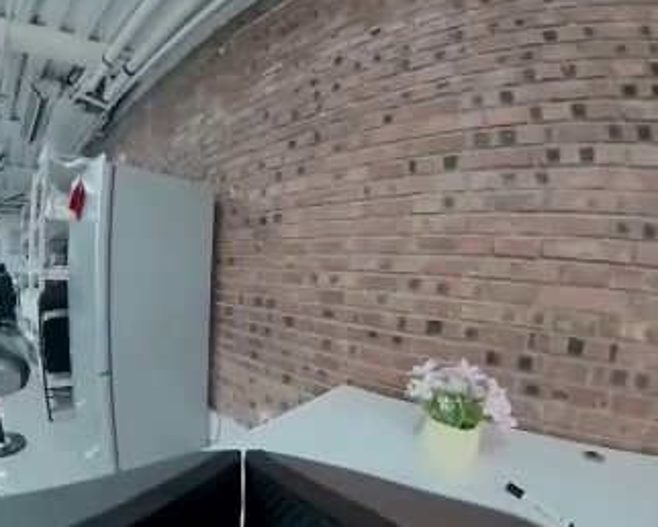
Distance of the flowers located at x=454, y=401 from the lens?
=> It's 0.588 m away.
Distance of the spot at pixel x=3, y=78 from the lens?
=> It's 1.721 m away.
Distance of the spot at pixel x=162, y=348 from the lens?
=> It's 1.209 m away.
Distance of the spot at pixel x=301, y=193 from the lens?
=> It's 1.201 m away.
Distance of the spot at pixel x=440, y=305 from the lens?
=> It's 0.904 m away.
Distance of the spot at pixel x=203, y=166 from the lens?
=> It's 1.589 m away.
